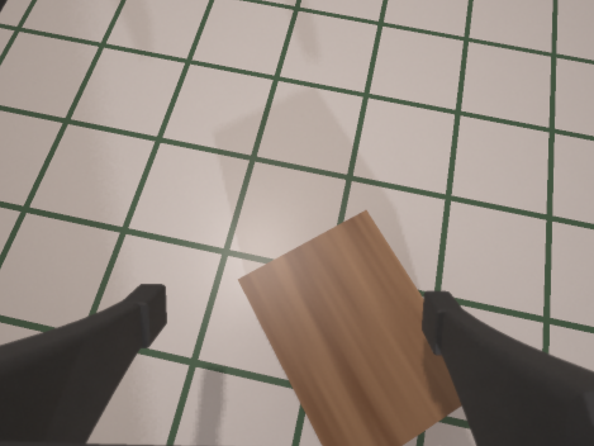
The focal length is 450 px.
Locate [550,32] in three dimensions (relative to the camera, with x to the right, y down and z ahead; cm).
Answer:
(15.0, -11.3, 25.3)

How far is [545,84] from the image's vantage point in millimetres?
242

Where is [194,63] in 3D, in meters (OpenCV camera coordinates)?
(-0.057, -0.090, 0.251)

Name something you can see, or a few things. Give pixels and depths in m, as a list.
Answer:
- block (352, 338): 0.164 m

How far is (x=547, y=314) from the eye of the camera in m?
0.20

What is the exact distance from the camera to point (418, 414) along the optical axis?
15.6 cm

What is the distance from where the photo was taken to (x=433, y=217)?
0.22 meters

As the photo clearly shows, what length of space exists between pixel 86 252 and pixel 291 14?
6.82 inches

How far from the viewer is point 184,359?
0.662ft

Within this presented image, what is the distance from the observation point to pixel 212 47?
0.25m

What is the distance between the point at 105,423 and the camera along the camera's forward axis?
19.5 cm

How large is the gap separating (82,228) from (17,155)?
0.06 m

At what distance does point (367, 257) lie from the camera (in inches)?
6.84

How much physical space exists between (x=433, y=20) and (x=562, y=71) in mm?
79
